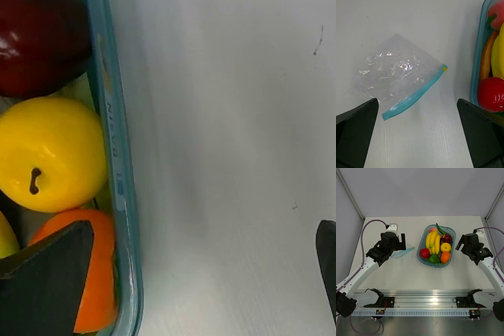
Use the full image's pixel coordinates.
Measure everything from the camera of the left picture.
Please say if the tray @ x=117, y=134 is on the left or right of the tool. left
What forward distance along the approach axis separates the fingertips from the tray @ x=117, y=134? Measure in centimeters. 10.6
